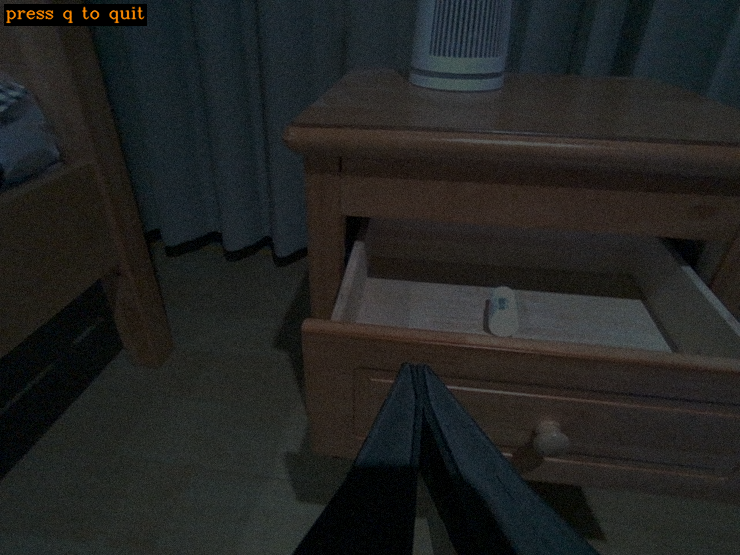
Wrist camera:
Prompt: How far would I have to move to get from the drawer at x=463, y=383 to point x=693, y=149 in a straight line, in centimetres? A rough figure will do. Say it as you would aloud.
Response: twenty-eight centimetres

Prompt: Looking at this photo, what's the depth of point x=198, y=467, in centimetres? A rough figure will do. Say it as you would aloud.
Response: sixty-six centimetres

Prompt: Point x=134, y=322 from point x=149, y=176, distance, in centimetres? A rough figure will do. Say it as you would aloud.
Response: forty-three centimetres

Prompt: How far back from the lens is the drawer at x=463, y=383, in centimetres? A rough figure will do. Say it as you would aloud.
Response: thirty-four centimetres

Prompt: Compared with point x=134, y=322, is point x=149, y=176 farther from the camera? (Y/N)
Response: Y

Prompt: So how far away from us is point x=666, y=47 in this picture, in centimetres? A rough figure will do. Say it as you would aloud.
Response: seventy-six centimetres

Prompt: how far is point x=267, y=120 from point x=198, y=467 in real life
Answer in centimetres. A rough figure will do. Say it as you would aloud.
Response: sixty-eight centimetres

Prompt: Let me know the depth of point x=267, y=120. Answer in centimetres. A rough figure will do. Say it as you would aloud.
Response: ninety-six centimetres

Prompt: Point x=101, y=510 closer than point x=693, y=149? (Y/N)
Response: N

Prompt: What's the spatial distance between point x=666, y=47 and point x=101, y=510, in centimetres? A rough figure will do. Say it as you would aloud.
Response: one hundred eleven centimetres

